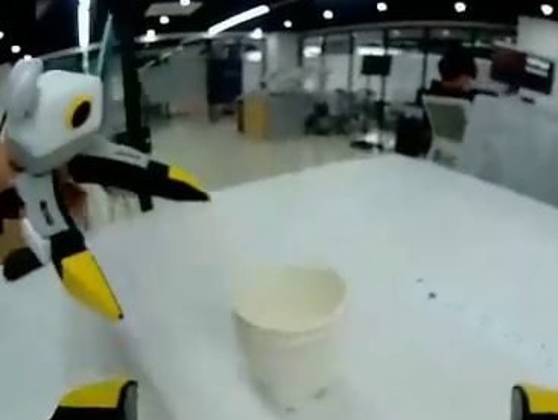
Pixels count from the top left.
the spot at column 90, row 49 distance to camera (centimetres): 514.8
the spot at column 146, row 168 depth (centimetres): 27.5
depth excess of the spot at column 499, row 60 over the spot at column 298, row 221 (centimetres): 143.0
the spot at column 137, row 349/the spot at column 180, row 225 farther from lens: spot at column 180, row 225
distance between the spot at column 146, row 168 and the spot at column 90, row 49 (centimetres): 699.1
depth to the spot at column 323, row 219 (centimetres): 56.0
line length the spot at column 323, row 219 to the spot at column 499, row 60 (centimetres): 256.2
